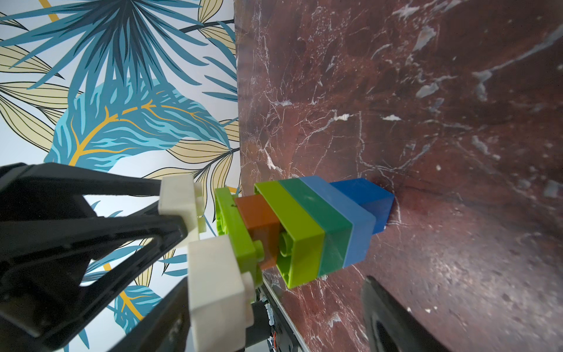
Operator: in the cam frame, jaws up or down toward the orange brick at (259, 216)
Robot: Up
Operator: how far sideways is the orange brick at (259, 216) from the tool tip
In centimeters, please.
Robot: Left by 1.1 centimetres
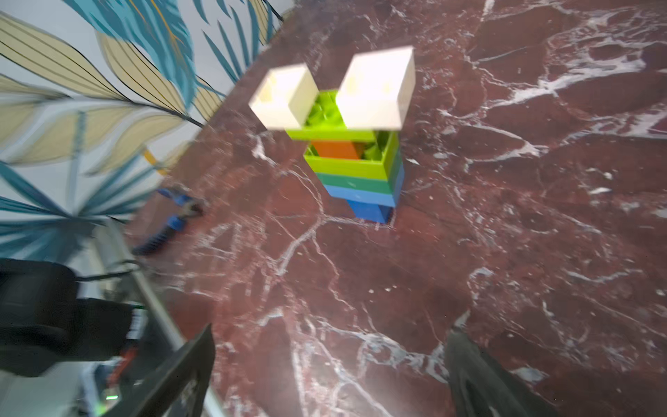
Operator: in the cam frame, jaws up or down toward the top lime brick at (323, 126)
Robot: Up
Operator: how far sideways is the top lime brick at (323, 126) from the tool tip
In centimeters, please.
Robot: Left by 0.4 centimetres
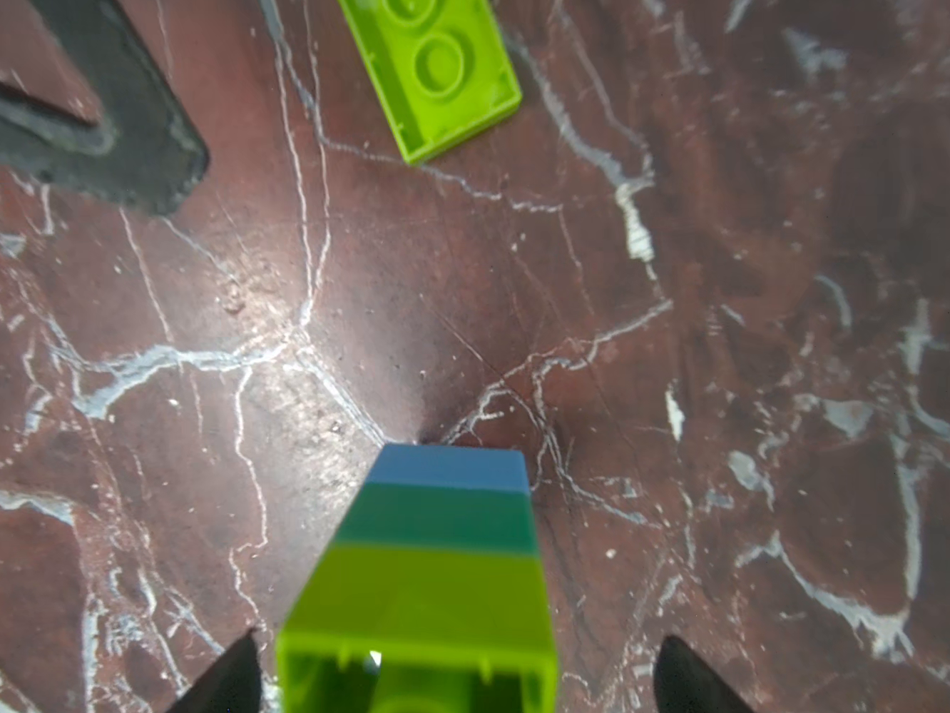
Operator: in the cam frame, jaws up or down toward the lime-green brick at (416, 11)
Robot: Up
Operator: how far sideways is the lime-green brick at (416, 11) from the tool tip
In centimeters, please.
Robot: Left by 1.1 centimetres
